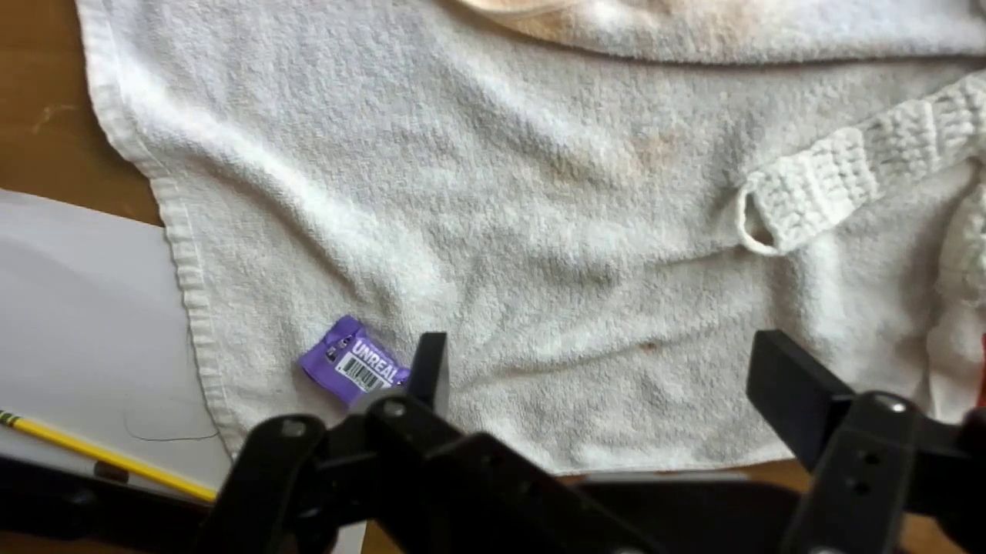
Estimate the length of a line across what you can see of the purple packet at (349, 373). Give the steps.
Actual size: about 4.1 cm
Endpoints: (331, 393), (378, 344)
Size in pixels = sqrt((378 - 331)^2 + (393 - 344)^2) = 68 px
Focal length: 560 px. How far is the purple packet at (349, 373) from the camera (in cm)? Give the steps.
Depth = focal length * actual size / size in pixels = 560 * 4.1 / 68 = 33.8 cm
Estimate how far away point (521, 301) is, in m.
0.345
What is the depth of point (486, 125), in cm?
31.1
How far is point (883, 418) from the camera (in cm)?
11.0
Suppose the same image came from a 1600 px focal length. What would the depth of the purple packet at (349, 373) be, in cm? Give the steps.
Depth = focal length * actual size / size in pixels = 1600 * 4.1 / 68 = 96.5 cm
